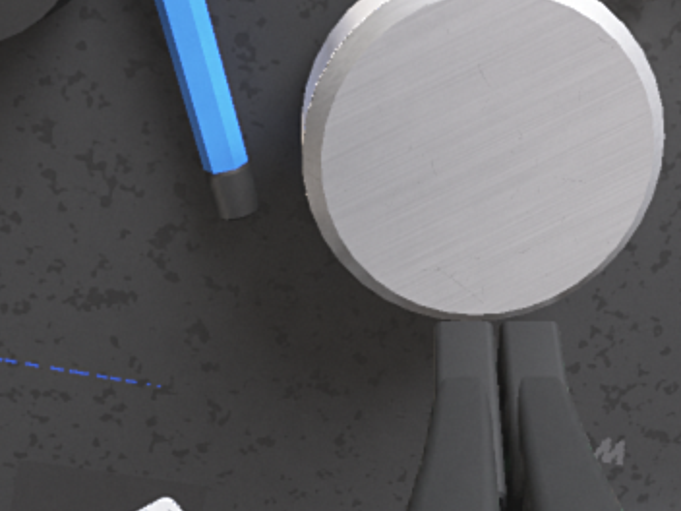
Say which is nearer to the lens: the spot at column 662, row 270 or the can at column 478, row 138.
The can at column 478, row 138 sits closer.
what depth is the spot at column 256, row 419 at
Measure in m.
0.260 metres or so.
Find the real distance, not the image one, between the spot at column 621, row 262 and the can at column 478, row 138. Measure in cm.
About 7.9 centimetres.
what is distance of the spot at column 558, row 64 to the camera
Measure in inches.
The depth is 7.3 inches.
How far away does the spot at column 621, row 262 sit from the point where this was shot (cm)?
The depth is 24.5 centimetres.
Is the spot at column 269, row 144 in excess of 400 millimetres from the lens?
No
